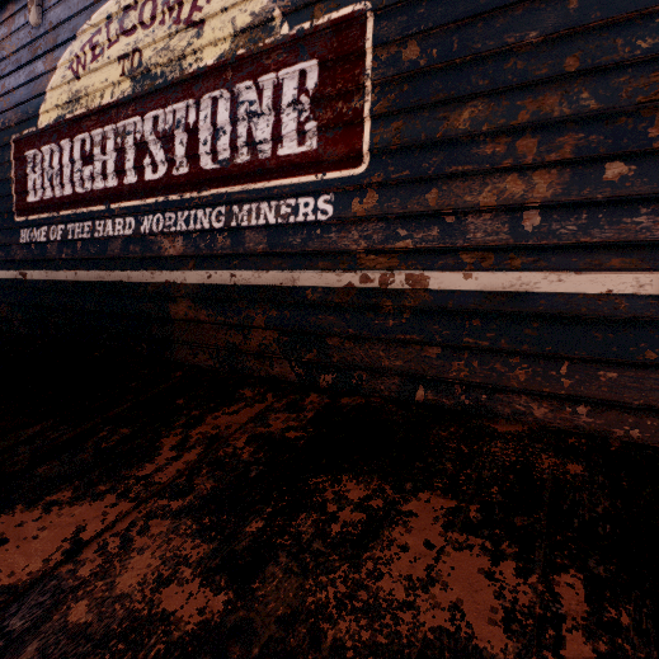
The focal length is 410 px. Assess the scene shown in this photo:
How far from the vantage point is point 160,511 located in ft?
6.17

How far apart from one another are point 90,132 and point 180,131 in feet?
4.66

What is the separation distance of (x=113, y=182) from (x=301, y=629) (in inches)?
165

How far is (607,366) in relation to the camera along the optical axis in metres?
2.09

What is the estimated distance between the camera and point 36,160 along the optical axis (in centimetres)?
470

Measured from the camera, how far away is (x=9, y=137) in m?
4.98

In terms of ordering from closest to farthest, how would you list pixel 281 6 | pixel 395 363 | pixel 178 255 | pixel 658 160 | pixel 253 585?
pixel 253 585, pixel 658 160, pixel 395 363, pixel 281 6, pixel 178 255

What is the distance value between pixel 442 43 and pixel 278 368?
2363 mm

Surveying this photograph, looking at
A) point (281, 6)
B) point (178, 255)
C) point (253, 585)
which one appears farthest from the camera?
point (178, 255)

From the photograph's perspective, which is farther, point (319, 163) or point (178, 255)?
point (178, 255)

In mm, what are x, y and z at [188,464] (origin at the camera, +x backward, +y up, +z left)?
(-2180, -715, 760)

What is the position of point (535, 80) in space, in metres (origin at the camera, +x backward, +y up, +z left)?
(-2.11, 1.30, -1.07)

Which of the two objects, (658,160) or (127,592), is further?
(658,160)

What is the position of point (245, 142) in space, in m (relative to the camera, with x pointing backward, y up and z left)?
(-3.08, 1.46, 0.66)

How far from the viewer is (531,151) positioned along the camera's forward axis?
2155mm

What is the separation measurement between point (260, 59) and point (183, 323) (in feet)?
7.34

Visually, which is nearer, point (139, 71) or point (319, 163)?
point (319, 163)

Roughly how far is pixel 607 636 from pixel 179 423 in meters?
2.25

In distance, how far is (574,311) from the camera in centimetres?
212

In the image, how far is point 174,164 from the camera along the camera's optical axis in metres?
3.52

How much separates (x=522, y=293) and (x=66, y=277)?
4677 mm

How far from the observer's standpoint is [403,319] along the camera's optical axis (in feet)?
8.51

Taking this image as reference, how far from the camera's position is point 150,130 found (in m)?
3.63
